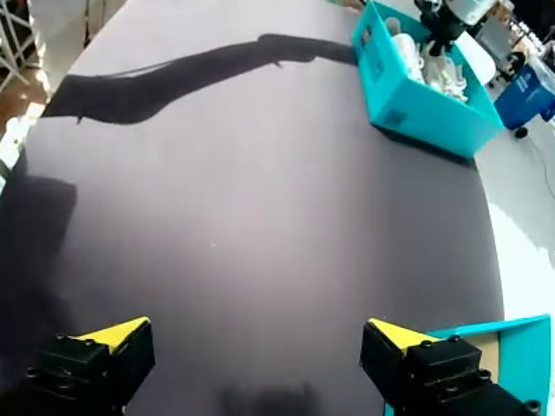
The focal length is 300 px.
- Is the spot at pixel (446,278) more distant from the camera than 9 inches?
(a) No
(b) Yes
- (b)
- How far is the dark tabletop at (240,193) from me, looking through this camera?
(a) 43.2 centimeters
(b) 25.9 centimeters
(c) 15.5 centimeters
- (a)
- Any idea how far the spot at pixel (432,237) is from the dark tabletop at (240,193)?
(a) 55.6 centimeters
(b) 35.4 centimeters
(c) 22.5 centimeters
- (b)
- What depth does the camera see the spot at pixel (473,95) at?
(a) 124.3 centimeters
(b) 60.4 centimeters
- (b)
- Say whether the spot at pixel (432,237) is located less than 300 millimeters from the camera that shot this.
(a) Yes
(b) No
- (b)
